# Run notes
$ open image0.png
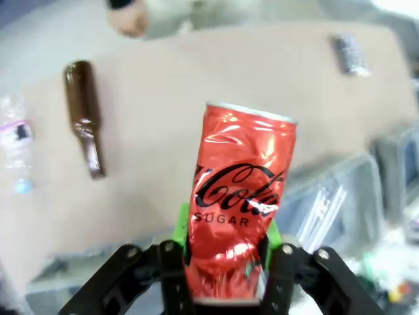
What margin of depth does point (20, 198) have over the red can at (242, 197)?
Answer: 22.2cm
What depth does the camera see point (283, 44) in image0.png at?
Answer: 44.5cm
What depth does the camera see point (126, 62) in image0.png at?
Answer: 38.2cm
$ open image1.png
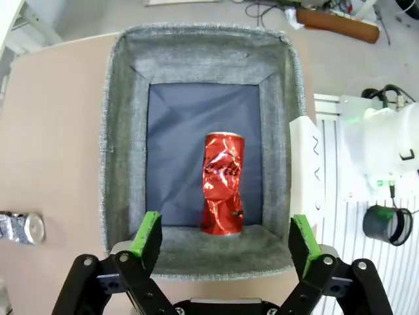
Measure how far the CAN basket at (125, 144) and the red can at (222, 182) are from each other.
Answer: 13.4cm
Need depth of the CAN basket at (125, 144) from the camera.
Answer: 29.3cm
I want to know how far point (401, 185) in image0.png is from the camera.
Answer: 40.0cm
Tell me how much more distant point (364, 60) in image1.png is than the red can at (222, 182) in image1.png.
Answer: 90.9cm
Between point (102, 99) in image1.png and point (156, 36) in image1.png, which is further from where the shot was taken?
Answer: point (102, 99) in image1.png
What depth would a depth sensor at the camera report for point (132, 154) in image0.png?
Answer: 38.2cm
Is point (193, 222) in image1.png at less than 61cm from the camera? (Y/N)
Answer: Y
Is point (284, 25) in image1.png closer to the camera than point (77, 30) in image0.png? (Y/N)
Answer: N
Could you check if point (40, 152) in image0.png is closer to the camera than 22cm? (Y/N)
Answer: N
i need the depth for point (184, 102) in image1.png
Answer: 33.7cm
